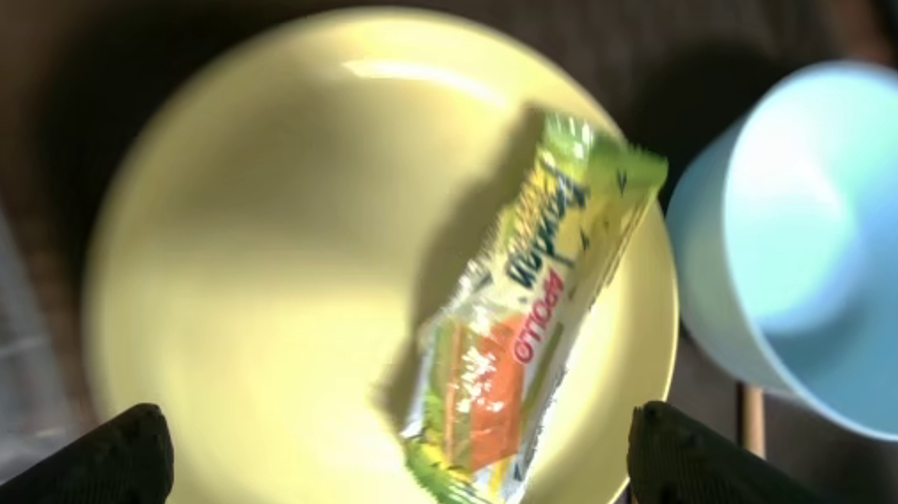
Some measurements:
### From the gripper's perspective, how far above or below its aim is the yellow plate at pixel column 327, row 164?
Nudge it 0.2 inches up.

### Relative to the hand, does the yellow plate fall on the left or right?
The answer is left.

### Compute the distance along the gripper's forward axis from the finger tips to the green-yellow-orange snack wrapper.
3.4 inches ahead.

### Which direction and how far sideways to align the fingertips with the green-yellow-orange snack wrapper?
1.3 inches to the right to line up with the green-yellow-orange snack wrapper.

